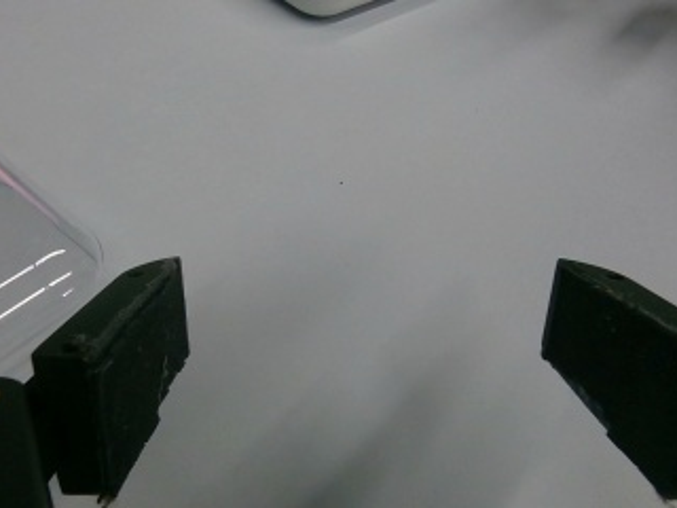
**Hey, which is nearer the camera, the spot at pixel (238, 34) or the spot at pixel (434, 166)? Format: JSON**
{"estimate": "spot at pixel (434, 166)"}

**Hey, which is nearer the camera, the spot at pixel (635, 238) or the spot at pixel (238, 341)? Format: JSON**
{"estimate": "spot at pixel (238, 341)"}

**Hey, which is nearer the camera, the spot at pixel (521, 375) or the spot at pixel (472, 111)? Format: JSON**
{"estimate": "spot at pixel (521, 375)"}

**From this vantage point, how far off is the spot at pixel (659, 390), in inches? Format: JSON**
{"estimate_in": 2.7}

**distance from the spot at pixel (238, 34) to the spot at pixel (472, 111), in inches? Format: JSON**
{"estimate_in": 5.5}

**Let me check the distance from the spot at pixel (635, 238) to the spot at pixel (659, 390). [inches] Format: JSON**
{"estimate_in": 6.4}

**What distance separates the spot at pixel (521, 375) from the spot at pixel (434, 166), in inches? Format: JSON**
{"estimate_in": 4.0}

